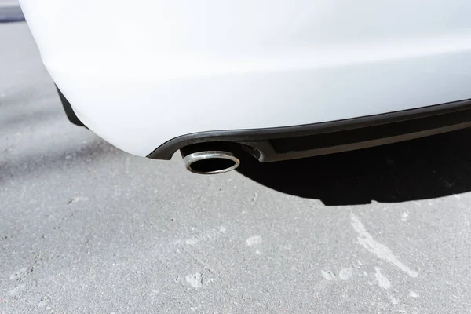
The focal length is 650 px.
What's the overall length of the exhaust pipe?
around 3.9 inches
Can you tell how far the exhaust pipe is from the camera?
around 46.2 inches
